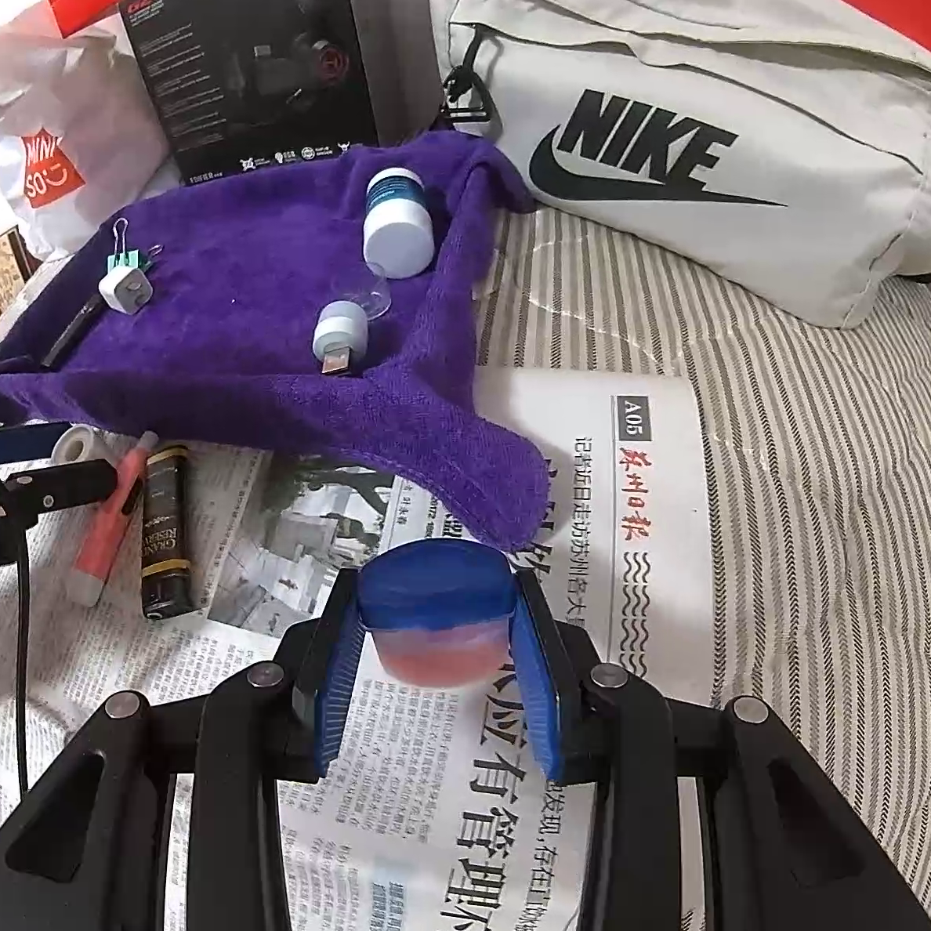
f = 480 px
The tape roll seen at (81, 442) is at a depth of 7 inches.
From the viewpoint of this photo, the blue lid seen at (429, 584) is 4 inches away.
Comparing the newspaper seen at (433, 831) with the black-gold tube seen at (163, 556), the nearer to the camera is the newspaper.
